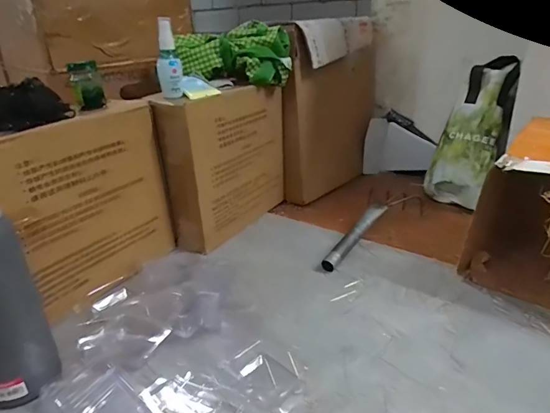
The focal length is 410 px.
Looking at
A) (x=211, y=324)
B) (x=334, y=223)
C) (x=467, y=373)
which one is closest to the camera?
(x=467, y=373)

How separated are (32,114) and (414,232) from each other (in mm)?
692

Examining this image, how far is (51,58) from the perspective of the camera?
743mm

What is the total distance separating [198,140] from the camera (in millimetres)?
667

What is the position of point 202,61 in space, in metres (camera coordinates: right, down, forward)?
(-0.137, -0.274, 0.769)

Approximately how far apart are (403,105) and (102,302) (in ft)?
2.832

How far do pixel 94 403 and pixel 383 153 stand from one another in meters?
0.882

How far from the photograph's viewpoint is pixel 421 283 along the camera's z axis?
2.090ft

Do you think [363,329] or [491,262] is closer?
[363,329]

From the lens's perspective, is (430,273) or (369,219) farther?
(369,219)

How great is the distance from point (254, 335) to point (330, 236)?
0.968 feet

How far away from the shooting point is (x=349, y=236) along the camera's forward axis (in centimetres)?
72.3

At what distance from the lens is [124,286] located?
0.661 m

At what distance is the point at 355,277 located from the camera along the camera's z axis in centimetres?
65.7

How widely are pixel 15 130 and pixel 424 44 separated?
2.974 ft

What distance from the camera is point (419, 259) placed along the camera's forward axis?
0.690 metres

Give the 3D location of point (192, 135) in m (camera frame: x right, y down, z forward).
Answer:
(-0.132, -0.114, 0.653)

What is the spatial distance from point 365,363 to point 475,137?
1.886 ft

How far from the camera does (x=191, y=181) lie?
0.689m

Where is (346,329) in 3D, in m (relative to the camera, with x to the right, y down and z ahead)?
(0.096, 0.165, 0.544)

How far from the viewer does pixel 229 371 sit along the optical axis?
1.573 feet

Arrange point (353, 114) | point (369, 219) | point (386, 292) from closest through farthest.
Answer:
point (386, 292)
point (369, 219)
point (353, 114)

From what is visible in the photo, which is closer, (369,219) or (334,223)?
(369,219)
